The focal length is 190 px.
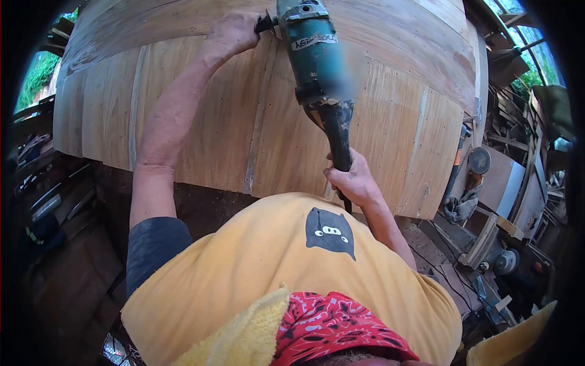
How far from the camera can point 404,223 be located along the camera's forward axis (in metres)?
1.490

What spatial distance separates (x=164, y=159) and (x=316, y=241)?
256 millimetres

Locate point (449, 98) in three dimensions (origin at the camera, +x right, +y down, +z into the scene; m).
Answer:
(0.489, -0.266, 0.386)

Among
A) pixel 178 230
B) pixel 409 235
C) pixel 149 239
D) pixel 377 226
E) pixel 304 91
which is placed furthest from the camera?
pixel 409 235

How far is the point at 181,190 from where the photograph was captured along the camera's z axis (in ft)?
4.383

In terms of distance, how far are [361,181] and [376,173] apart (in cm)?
16.8

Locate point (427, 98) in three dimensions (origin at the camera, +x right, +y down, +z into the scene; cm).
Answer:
(38.2, -24.2, 39.4)

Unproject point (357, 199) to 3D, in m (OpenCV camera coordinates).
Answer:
(0.119, 0.029, 0.336)

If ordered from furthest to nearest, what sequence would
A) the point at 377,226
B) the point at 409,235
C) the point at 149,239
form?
1. the point at 409,235
2. the point at 377,226
3. the point at 149,239

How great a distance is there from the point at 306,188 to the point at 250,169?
0.150 metres

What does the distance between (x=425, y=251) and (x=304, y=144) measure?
2009 mm

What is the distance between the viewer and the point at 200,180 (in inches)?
18.37

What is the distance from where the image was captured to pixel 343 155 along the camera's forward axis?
0.331 m

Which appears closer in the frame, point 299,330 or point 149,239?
point 299,330

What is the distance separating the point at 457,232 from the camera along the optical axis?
2.631 ft

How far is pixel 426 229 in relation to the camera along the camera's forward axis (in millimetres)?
1046

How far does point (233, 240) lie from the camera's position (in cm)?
21.9

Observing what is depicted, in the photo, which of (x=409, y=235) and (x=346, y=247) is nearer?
(x=346, y=247)

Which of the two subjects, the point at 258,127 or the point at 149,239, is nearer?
the point at 149,239

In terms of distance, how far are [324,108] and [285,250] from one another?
230mm

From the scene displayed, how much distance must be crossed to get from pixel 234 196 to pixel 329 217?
4.143 ft

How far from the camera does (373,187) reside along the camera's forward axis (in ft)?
1.096

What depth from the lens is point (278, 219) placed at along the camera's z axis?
0.893 ft
